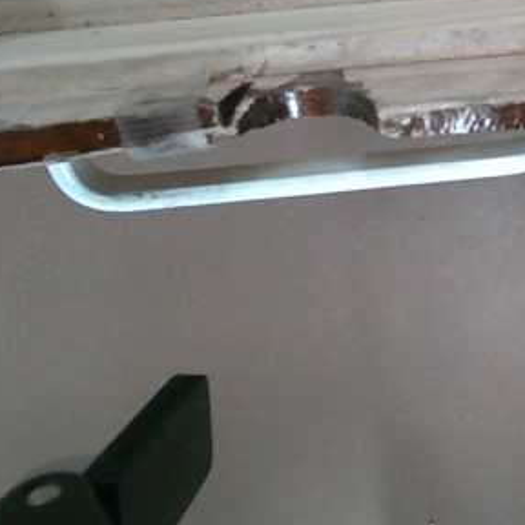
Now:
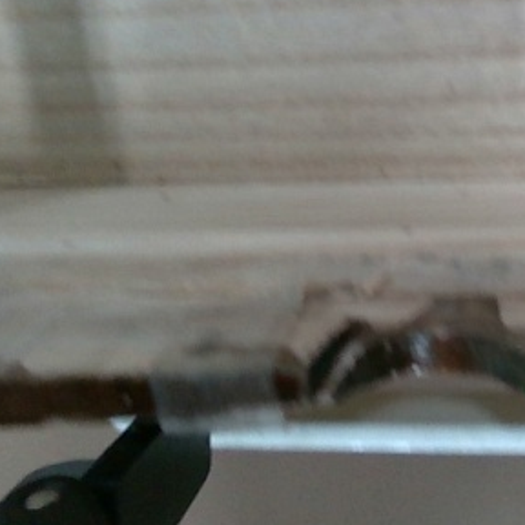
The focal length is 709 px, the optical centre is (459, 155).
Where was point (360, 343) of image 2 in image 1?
[251, 97]
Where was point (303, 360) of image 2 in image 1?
[214, 100]
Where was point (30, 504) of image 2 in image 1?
on the gripper
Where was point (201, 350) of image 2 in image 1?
[146, 102]
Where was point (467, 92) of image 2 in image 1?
out of view
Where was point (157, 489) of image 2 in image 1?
on the gripper
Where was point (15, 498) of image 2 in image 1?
on the gripper
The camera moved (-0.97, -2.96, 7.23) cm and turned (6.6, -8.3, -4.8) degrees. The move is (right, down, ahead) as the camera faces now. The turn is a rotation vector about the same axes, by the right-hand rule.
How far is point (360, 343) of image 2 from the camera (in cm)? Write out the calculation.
Same point in image 1: (251, 97)
Lens distortion: small
Without the rotation = (251, 97) rotated by (-6.6, 8.3, 4.8) degrees = (361, 167)
Parallax in y = 167 - 343 = -176 px
Pixels from centre = 167 - 155 = 12 px
Depth = (focal length · move down - pixels from centre · move ahead) / parallax = (709 · (-2.96) - 12 · 7.23) / (-176) = (-2098.64 - 86.76) / (-176) = -2185.4 / (-176) = 12.4 cm
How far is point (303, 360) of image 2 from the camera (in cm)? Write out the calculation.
Same point in image 1: (214, 100)
Lens distortion: small
Without the rotation = (214, 100) rotated by (-6.6, 8.3, 4.8) degrees = (327, 167)
Parallax in y = 167 - 360 = -193 px
Pixels from centre = 167 - 155 = 12 px
Depth = (focal length · move down - pixels from centre · move ahead) / parallax = (709 · (-2.96) - 12 · 7.23) / (-193) = (-2098.64 - 86.76) / (-193) = -2185.4 / (-193) = 11.3 cm
